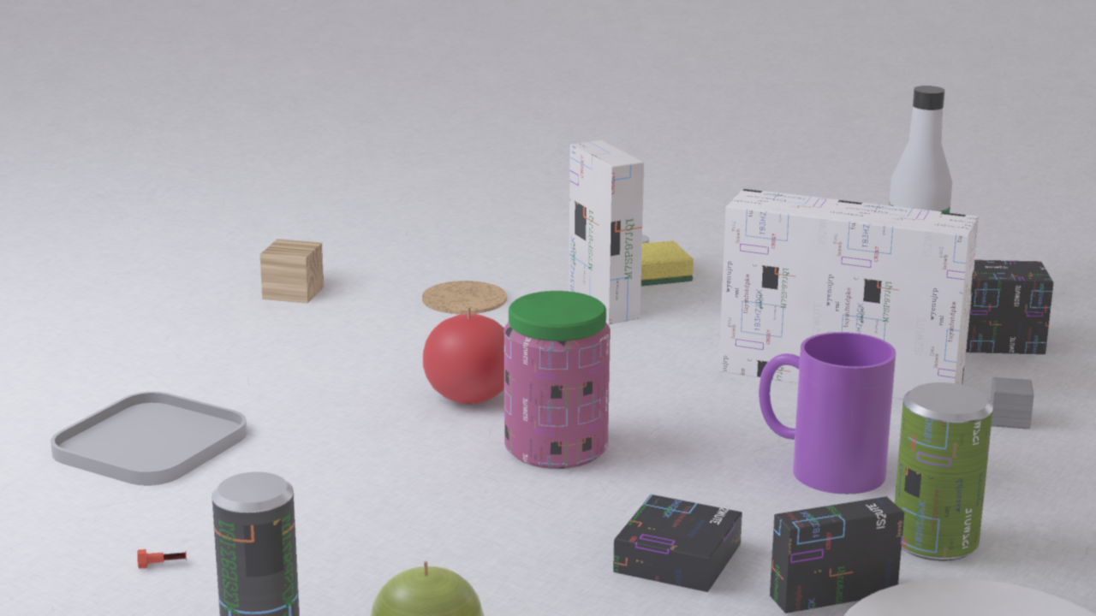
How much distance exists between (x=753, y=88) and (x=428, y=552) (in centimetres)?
146.7

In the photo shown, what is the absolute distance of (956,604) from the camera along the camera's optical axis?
1308 millimetres

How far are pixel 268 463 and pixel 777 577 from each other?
18.06 inches

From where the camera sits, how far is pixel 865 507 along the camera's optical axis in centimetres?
132.5

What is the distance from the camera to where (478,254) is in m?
2.029

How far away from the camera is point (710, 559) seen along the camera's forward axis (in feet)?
4.385

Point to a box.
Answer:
(845, 282)

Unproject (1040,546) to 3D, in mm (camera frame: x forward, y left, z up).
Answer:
(1415, -378, -183)

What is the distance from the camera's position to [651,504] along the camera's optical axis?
4.635 ft

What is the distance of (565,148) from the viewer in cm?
241.9

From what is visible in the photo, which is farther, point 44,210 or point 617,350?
point 44,210

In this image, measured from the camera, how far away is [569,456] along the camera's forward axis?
1.525 m

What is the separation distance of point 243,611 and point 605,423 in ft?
1.408

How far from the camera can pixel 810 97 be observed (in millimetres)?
2669

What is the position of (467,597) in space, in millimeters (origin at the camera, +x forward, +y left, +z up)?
(1221, 53, -192)

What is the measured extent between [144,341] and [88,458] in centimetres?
28.4

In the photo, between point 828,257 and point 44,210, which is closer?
point 828,257
